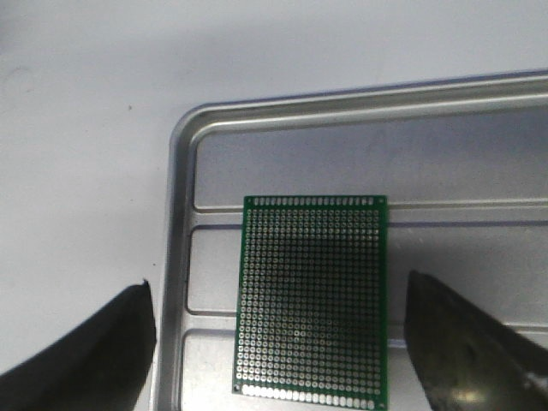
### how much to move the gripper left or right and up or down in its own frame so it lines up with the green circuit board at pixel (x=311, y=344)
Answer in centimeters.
Right 1.3 centimeters, down 4.4 centimeters.

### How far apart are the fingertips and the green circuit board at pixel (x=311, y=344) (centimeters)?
6.0 centimeters.

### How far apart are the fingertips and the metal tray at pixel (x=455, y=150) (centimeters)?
10.3 centimeters.

